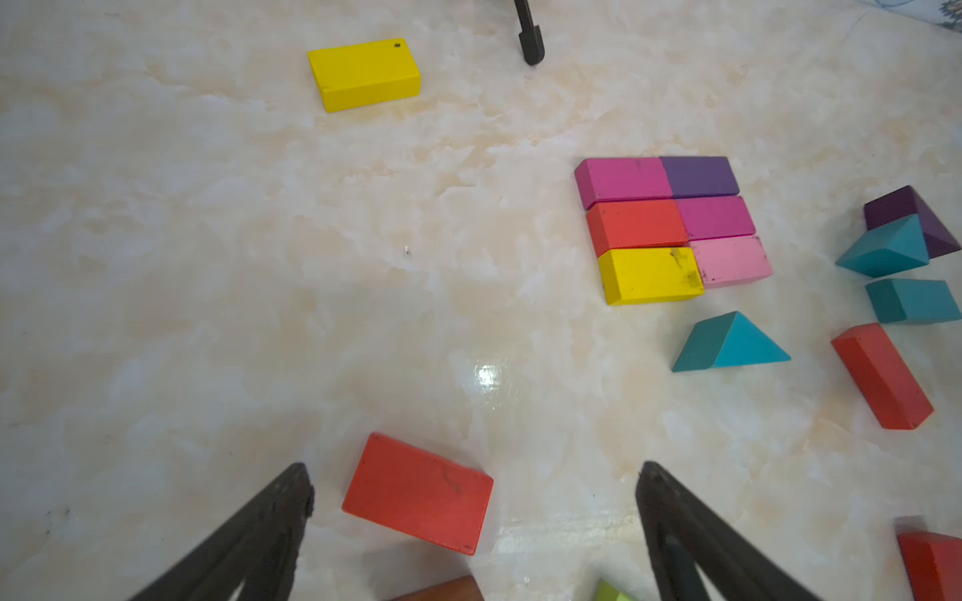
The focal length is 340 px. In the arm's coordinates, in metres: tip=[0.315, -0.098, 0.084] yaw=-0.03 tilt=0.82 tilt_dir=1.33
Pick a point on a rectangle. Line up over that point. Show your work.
Rectangle: pixel (412, 491)
Going straight down, the gripper lands at: (447, 458)
Gap right in the image ≈ -0.015 m
Gap up in the image ≈ -0.011 m
Image right, in the arm's axes = (cos(yaw), sin(yaw)) = (cos(-0.03), sin(-0.03)) = (1.000, -0.030)
Image up, in the arm's axes = (-sin(yaw), cos(yaw)) = (0.030, 1.000)
Move = gap right × image right + gap up × image up = -0.015 × (1.000, -0.030) + (-0.011) × (0.030, 1.000) = (-0.015, -0.011) m
Target = tip + move = (0.315, -0.098) + (-0.015, -0.011) = (0.300, -0.109) m
Distance to move = √((-0.015)² + (-0.011)²) = 0.019 m
Already lined up (within 0.02 m)? 0.019 < 0.02, so yes
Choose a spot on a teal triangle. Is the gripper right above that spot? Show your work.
Teal triangle: pixel (749, 347)
Going straight down, the gripper lands at: (447, 458)
Gap right in the image ≈ 0.165 m
Gap up in the image ≈ 0.050 m
Image right, in the arm's axes = (cos(yaw), sin(yaw)) = (cos(-0.03), sin(-0.03)) = (1.000, -0.030)
Image up, in the arm's axes = (-sin(yaw), cos(yaw)) = (0.030, 1.000)
Move = gap right × image right + gap up × image up = 0.165 × (1.000, -0.030) + 0.050 × (0.030, 1.000) = (0.167, 0.045) m
Target = tip + move = (0.315, -0.098) + (0.167, 0.045) = (0.482, -0.053) m
Distance to move = √(0.167² + 0.045²) = 0.173 m
Lined up (within 0.02 m)? 0.173 ≥ 0.02, so no
